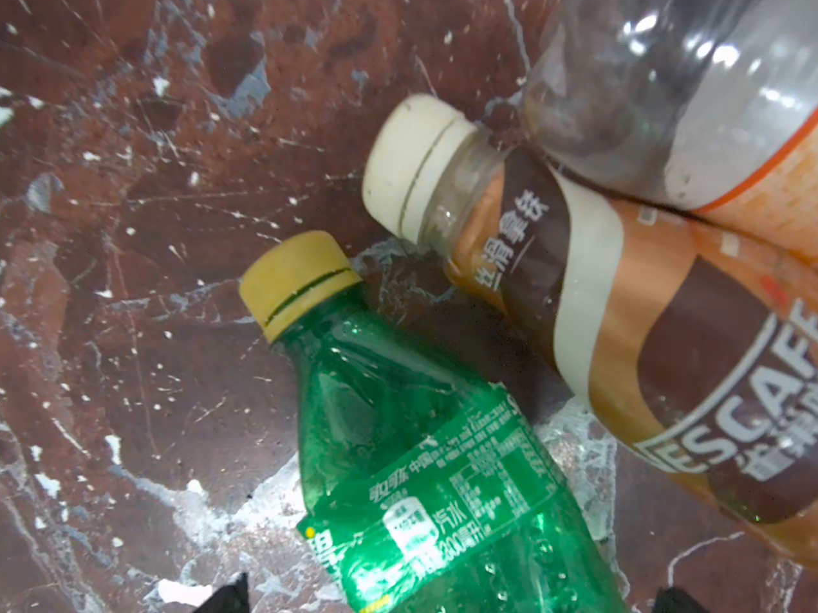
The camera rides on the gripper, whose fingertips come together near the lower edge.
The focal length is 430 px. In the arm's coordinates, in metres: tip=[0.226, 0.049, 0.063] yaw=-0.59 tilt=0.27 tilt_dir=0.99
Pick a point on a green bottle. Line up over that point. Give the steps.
Green bottle: at (445, 530)
Where the gripper would land: (449, 551)
Gap right in the picture ≈ -0.001 m
Gap up in the picture ≈ 0.005 m
Picture right, in the arm's axes = (cos(yaw), sin(yaw)) = (cos(-0.59), sin(-0.59)) = (0.831, -0.556)
Picture up, in the arm's axes = (-sin(yaw), cos(yaw)) = (0.556, 0.831)
Move = gap right · picture right + gap up · picture up = -0.001 · (0.831, -0.556) + 0.005 · (0.556, 0.831) = (0.002, 0.005) m
Goal = tip + move = (0.226, 0.049) + (0.002, 0.005) = (0.228, 0.054) m
Distance to move = √(0.002² + 0.005²) = 0.005 m
Lined up before the move (within 0.02 m)? 0.005 < 0.02, so yes
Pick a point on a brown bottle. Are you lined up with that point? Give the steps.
Brown bottle: at (792, 408)
Where the gripper would land: (449, 551)
Gap right in the picture ≈ 0.068 m
Gap up in the picture ≈ 0.043 m
Picture right, in the arm's axes = (cos(yaw), sin(yaw)) = (cos(-0.59), sin(-0.59)) = (0.831, -0.556)
Picture up, in the arm's axes = (-sin(yaw), cos(yaw)) = (0.556, 0.831)
Move = gap right · picture right + gap up · picture up = 0.068 · (0.831, -0.556) + 0.043 · (0.556, 0.831) = (0.080, -0.002) m
Goal = tip + move = (0.226, 0.049) + (0.080, -0.002) = (0.306, 0.047) m
Distance to move = √(0.080² + (-0.002)²) = 0.080 m
Lined up (within 0.02 m)? 0.080 ≥ 0.02, so no
